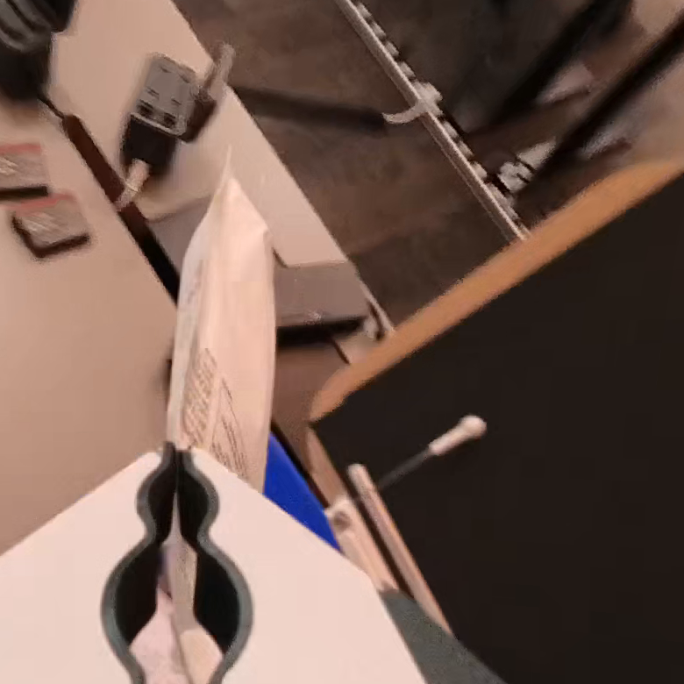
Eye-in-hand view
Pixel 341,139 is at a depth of 187.3 centimeters.
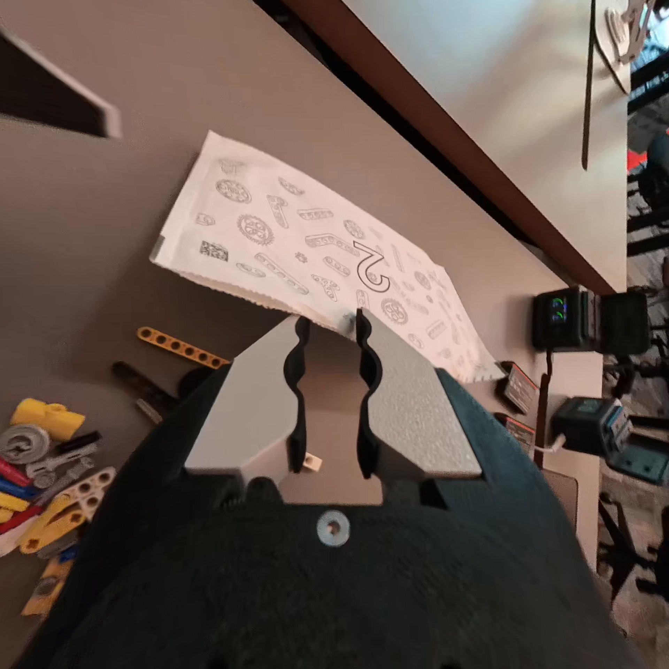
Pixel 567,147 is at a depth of 40.9 centimeters.
